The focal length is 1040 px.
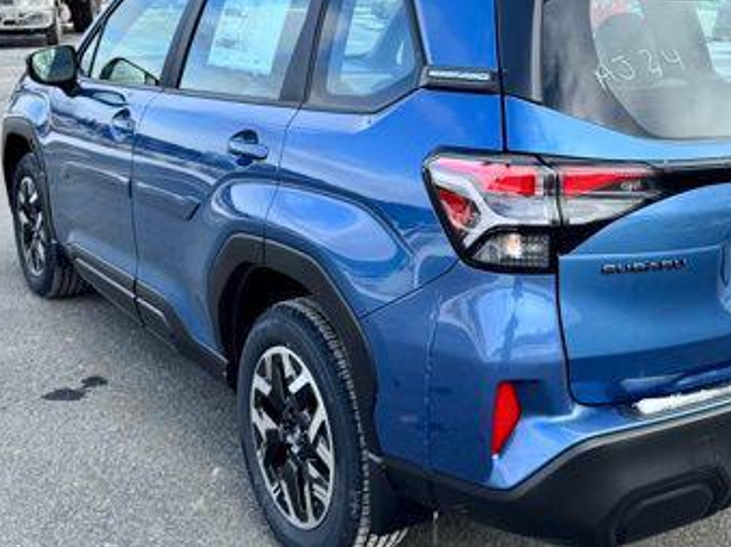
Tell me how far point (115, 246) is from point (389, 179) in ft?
6.73

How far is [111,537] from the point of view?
323 cm

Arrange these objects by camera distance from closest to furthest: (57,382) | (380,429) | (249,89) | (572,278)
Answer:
1. (572,278)
2. (380,429)
3. (249,89)
4. (57,382)

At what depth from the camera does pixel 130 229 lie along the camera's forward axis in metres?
4.00

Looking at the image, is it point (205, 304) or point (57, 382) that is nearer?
point (205, 304)

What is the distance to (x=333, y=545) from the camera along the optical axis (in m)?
2.85

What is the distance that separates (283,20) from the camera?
10.3 feet

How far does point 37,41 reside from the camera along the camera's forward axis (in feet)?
92.7

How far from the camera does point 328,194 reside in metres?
2.67

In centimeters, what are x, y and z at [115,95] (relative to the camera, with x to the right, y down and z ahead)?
(-97, -70, 412)

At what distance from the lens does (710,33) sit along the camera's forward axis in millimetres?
2565

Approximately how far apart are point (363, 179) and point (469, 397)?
611 millimetres

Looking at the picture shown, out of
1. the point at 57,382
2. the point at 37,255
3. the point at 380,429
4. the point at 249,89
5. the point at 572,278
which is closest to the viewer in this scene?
the point at 572,278

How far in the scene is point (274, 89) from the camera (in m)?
3.06

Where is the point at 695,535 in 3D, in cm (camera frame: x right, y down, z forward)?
(99, 79, 309)

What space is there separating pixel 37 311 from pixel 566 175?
12.6 feet

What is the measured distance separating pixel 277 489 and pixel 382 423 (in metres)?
0.69

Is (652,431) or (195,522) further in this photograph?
(195,522)

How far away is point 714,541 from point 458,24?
1.74 meters

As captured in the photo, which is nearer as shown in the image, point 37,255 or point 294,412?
point 294,412

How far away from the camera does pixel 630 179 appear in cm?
218

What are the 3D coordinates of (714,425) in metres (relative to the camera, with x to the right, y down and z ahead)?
(0.78, 0.34, 2.27)

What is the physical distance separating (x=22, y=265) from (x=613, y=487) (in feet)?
14.3
